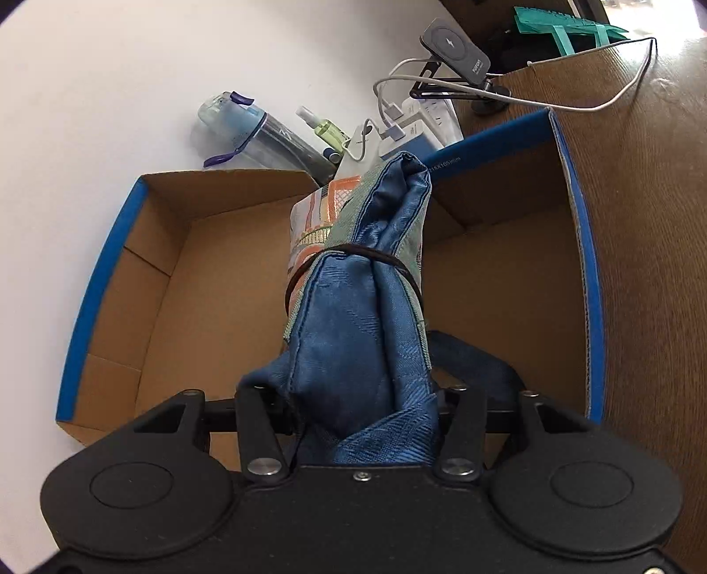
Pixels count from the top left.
From this vantage point, how far off is the open cardboard box @ (133, 283)? Reply in plain English.
Its depth is about 29.0 cm.
Out of the spot at pixel (400, 96) and the spot at pixel (539, 542), which one is the farther away? Reply in plain English.
The spot at pixel (400, 96) is more distant.
Depth reading at the spot at pixel (252, 454)? Reply in plain English.
Depth: 6.4 cm.
How far does the open cardboard box @ (133, 283) sit from the spot at pixel (302, 91)? Reply in plain English.
My estimate is 42.5 cm.
